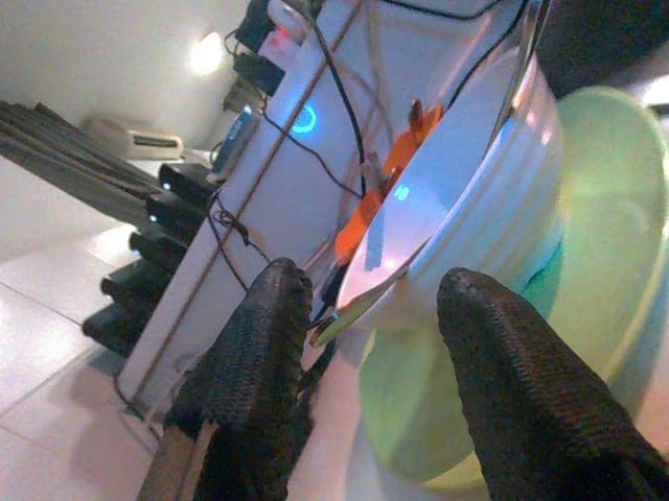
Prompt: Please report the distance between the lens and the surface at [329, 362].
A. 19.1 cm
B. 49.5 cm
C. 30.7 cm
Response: B.

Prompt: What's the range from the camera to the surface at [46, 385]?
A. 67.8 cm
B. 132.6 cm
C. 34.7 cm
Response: A.

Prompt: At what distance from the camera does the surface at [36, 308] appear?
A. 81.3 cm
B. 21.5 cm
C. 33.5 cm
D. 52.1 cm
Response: A.

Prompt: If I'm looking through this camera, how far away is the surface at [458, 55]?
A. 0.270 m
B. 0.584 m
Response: B.

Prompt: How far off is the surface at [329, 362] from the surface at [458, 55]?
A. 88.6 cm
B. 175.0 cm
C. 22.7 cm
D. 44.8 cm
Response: D.

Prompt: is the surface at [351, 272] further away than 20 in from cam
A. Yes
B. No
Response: B.

